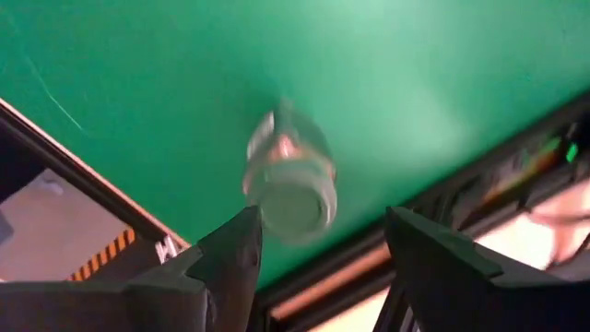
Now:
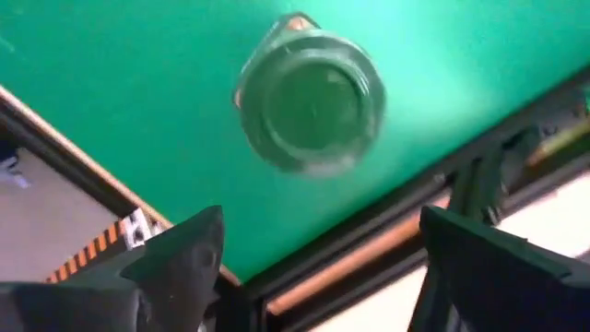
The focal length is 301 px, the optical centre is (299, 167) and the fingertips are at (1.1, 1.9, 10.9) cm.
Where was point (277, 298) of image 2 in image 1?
[279, 308]
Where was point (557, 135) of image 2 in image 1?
[499, 183]
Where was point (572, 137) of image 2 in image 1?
[510, 186]
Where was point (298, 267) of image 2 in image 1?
[296, 282]
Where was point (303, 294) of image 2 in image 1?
[299, 305]
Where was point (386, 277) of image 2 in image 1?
[368, 291]
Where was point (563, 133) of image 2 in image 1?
[504, 182]
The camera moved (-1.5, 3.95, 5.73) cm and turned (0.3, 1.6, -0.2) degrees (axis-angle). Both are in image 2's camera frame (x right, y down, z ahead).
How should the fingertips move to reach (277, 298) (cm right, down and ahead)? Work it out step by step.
Same point in image 1: (279, 308)
Lens distortion: small, but there's too little parallax to triangulate reliably
Estimated depth ≈ 31.4 cm
Right of the camera ≈ -2.2 cm
Down from the camera ≈ 13.8 cm
Offset = (right, down, depth) − fingertips = (-2.2, 13.8, 31.4) − (1.1, 1.9, 10.9) = (-3.3, 11.9, 20.5) cm
Would the fingertips close on that exact spot? no
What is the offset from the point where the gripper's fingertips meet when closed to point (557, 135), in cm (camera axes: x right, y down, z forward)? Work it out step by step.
Same point in image 1: (499, 183)
Lens distortion: small
Without the rotation = (499, 183) rotated by (-0.3, -1.6, 0.2) degrees = (487, 185)
Disparity in x = 487 − 557 = -70 px
Pixels from centre = 487 − 299 = 188 px
Depth = (focal length × move right − pixels from centre × move ahead) ÷ disparity = (301 × (-1.5) − 188 × 5.73) ÷ (-70) = (-451.5 − 1077.24) ÷ (-70) = -1528.74 ÷ (-70) = 21.8 cm
Right of the camera ≈ 19.0 cm
Down from the camera ≈ -2.4 cm
Offset = (right, down, depth) − fingertips = (19.0, -2.4, 21.8) − (1.1, 1.9, 10.9) = (17.9, -4.3, 10.9) cm
Would the fingertips close on that exact spot? no
